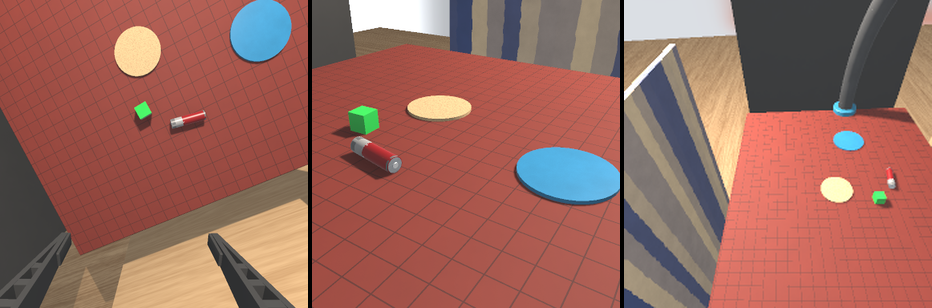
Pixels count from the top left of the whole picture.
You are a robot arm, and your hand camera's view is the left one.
From where the camera stands, is pixel <20, 187> or the battery near <188, 119> closer?
The battery near <188, 119>.
Note to self: check how much farther pixel <274, 230> is from the camera than the coaster near <137, 51>.
142 mm.
Guess how far pixel <50, 45> is from the lens.
346 mm.
Tell me the distance from the viewpoint to the cube near <142, 110>.
337 mm.
Looking at this photo, what's the depth of pixel <241, 251>?
463 mm.
How long would a straight line from the cube near <142, 110> to the coaster near <137, 51> be?
115 mm.
Could you tell me how far apart pixel <241, 251> and the battery near <188, 119> really are?
359 mm.
camera to pixel <302, 145> distance pls
366 mm.
